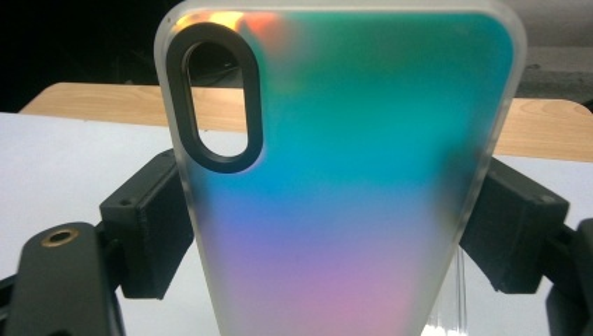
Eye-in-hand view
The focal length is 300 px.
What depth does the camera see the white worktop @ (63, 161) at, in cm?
38.3 cm
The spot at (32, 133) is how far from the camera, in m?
0.440 m
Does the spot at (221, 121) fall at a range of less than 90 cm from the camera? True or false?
True
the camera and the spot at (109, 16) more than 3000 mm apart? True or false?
False
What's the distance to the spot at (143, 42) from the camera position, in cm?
138.4 cm
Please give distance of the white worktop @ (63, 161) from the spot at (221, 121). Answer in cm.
20.5 cm
